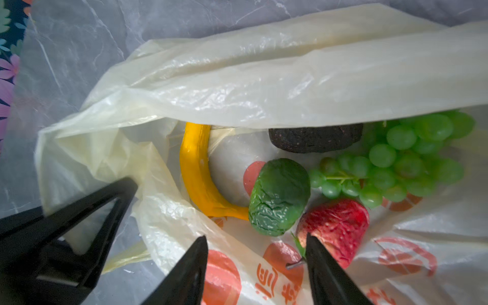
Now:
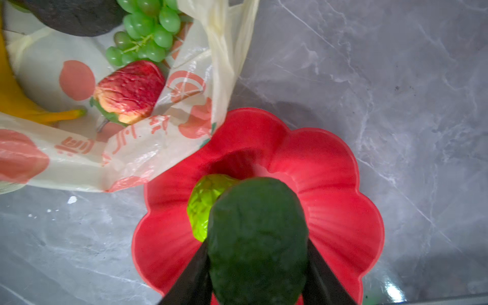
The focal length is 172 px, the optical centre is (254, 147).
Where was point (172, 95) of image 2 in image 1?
[381, 256]
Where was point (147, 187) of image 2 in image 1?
out of view
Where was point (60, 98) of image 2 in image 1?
[237, 191]
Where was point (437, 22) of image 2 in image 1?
out of view
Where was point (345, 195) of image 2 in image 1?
out of view
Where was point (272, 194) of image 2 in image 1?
moved
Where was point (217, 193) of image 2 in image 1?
out of view
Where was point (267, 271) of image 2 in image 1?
moved
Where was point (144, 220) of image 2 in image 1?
out of view
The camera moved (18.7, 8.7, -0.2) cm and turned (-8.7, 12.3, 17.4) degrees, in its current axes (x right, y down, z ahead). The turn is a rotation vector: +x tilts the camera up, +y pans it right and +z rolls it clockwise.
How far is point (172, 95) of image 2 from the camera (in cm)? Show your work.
Match in image 1: (381, 256)
Lens distortion: small, but non-square pixels can throw off triangulation
Depth by eye: about 18.8 cm
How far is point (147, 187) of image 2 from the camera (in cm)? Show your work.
Match in image 1: out of view, so can't triangulate
Depth by eye: about 17.1 cm
